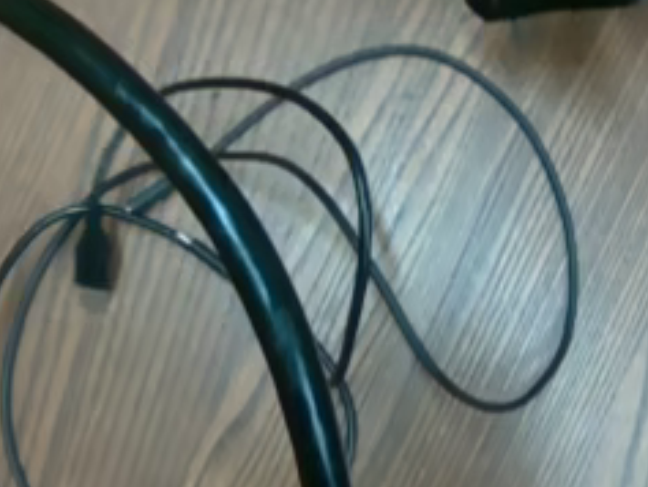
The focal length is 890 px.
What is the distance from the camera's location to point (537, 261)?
1.310 ft

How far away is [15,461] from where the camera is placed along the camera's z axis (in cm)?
41.8

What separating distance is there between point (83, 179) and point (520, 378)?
22.5 cm

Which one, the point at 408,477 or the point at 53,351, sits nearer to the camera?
the point at 408,477

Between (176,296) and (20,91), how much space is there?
0.416ft

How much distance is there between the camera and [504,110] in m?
0.409

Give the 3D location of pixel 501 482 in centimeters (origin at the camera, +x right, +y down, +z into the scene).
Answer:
(8.0, 10.7, 39.0)

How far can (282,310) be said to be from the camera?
0.092m

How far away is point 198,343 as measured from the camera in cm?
41.4

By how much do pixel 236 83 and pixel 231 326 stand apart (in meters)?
0.114

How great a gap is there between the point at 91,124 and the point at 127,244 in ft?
0.200

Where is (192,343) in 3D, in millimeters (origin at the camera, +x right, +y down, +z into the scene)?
(-61, 47, 414)

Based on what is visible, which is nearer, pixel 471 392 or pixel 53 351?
pixel 471 392

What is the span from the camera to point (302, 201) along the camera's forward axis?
0.415 metres

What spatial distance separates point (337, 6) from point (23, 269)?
194 millimetres

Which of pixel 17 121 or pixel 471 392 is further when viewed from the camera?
pixel 17 121

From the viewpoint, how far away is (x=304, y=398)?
0.091 m

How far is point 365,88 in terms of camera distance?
1.372 feet

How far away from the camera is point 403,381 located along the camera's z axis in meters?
0.400

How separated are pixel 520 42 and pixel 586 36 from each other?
30 millimetres

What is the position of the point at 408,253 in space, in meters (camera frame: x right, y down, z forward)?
(0.039, 0.005, 0.407)
